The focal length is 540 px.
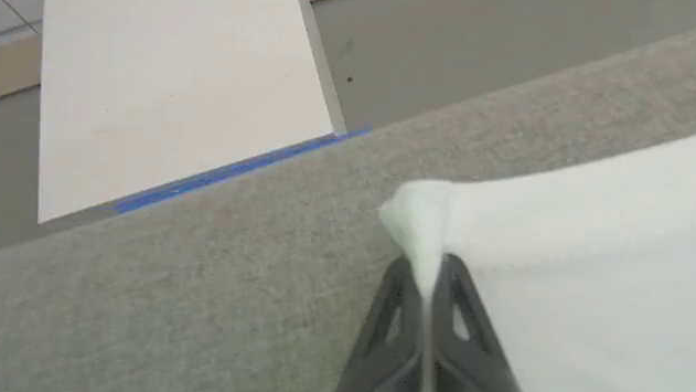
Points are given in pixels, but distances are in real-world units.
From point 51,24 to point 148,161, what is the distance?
192mm

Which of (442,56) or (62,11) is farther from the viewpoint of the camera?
(442,56)

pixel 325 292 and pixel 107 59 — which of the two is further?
pixel 107 59

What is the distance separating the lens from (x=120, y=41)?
48.1 cm

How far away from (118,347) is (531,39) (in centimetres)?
57.1

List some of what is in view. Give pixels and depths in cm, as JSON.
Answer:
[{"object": "white board", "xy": [175, 44], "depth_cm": 46.7}]

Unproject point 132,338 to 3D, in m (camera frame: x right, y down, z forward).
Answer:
(-0.046, 0.031, 0.120)

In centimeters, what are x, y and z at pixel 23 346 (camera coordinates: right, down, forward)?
(-7.3, 3.4, 12.7)

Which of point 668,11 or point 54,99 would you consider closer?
point 54,99

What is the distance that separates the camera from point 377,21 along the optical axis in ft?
2.115

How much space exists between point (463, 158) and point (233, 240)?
0.190 feet

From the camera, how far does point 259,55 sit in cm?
44.2

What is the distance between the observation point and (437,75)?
594 millimetres

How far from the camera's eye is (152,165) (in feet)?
1.353

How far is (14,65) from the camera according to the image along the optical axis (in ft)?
2.131

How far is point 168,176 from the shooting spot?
0.405m

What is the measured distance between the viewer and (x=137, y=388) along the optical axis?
0.113m

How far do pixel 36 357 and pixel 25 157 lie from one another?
0.601 m
